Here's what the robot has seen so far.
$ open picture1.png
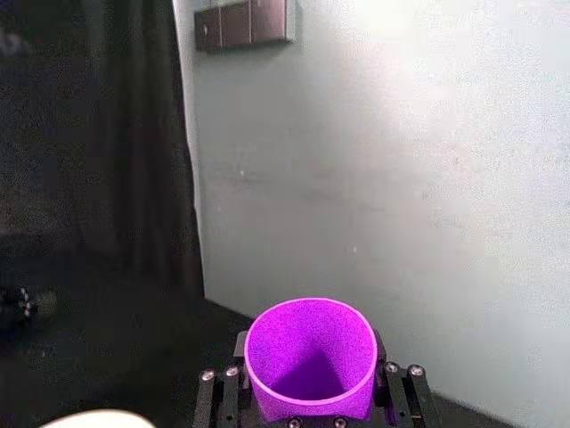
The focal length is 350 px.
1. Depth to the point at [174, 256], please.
approximately 96.7 cm
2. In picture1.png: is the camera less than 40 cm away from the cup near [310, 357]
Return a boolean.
true
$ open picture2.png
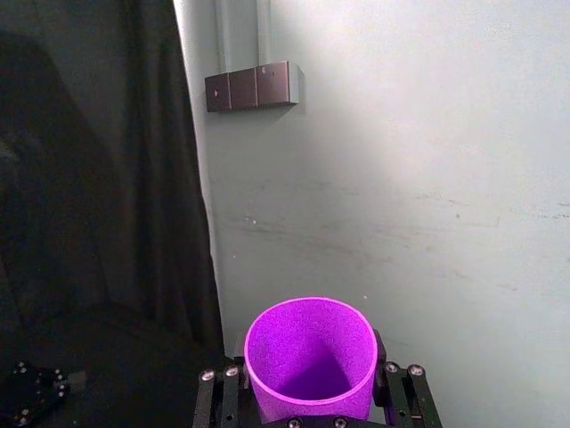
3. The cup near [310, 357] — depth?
approximately 15.9 cm
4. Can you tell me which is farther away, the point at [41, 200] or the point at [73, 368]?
the point at [41, 200]
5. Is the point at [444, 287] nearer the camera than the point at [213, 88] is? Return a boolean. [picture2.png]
true
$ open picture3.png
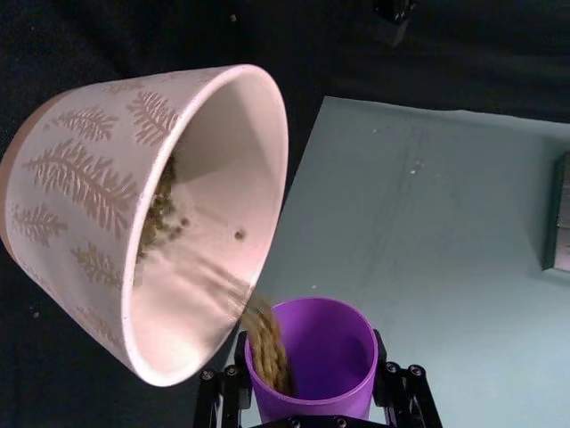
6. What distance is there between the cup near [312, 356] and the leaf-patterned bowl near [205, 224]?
approximately 9.4 cm
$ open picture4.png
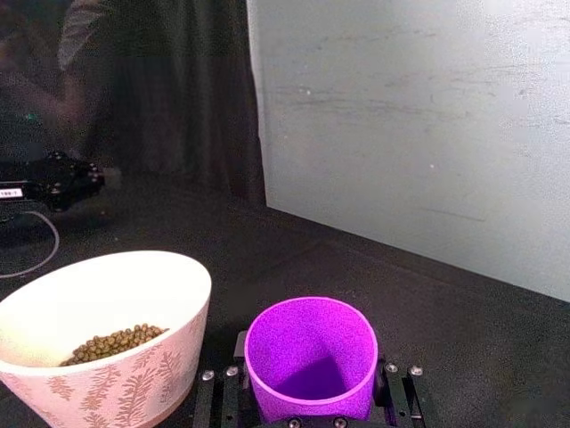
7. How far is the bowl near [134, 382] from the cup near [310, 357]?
approximately 9.9 cm
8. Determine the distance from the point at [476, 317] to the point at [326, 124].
approximately 57.9 cm
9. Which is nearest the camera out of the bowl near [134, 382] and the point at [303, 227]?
the bowl near [134, 382]
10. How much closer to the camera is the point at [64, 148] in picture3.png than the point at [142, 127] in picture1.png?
72.9 cm
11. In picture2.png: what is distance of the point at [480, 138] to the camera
approximately 58.5 cm
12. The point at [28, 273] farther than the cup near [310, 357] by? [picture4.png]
approximately 28.4 cm
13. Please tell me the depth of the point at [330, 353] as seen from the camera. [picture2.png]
approximately 15.7 cm
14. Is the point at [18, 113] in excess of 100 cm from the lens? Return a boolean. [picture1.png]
false
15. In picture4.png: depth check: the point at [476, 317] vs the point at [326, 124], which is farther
the point at [326, 124]
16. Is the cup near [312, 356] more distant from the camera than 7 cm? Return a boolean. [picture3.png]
true
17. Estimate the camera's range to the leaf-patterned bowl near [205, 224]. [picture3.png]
approximately 20.3 cm
